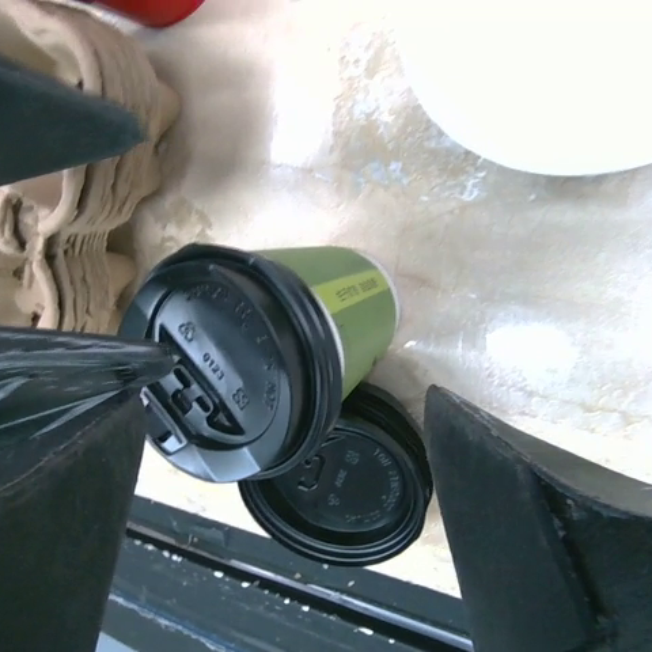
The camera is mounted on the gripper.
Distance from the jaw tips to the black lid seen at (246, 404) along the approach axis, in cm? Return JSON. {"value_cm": 1.5}
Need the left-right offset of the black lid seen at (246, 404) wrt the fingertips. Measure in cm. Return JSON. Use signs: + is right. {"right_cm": -1.2}
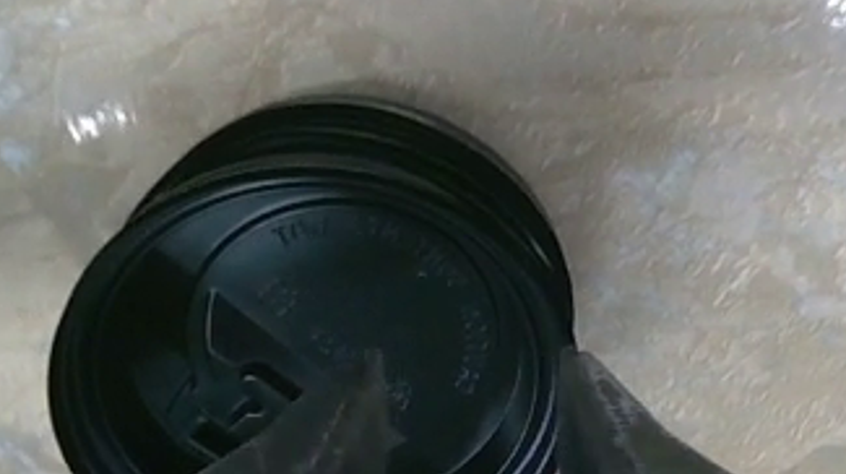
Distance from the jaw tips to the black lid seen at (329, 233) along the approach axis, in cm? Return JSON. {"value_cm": 3.6}
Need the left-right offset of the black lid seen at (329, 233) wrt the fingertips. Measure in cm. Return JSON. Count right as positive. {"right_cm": -2.5}
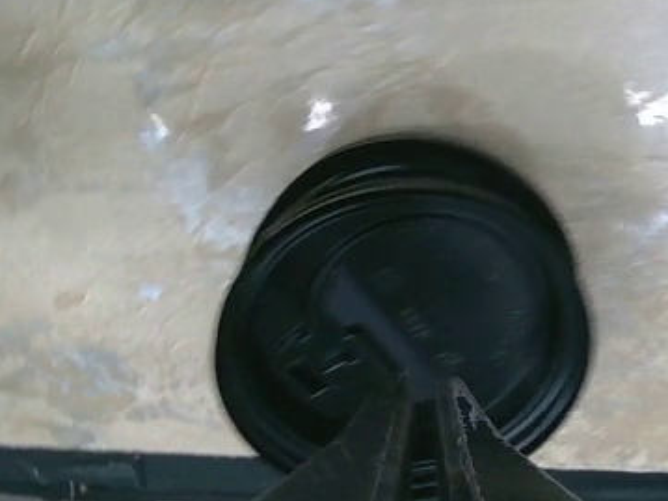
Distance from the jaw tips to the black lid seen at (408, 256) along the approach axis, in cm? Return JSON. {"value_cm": 4.1}
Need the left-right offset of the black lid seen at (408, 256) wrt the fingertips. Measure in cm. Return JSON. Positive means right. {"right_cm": -0.4}
